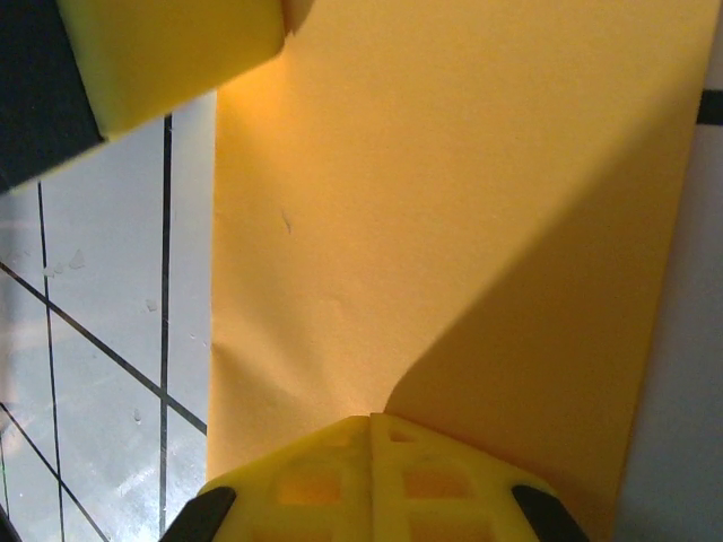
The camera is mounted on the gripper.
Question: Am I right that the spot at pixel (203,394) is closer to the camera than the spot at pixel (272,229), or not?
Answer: no

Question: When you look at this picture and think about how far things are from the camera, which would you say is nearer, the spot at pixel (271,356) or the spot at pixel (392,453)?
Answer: the spot at pixel (392,453)

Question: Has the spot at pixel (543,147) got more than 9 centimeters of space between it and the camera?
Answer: no

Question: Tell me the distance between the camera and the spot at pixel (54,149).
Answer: 7 centimeters

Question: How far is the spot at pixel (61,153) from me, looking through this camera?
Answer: 7 centimeters

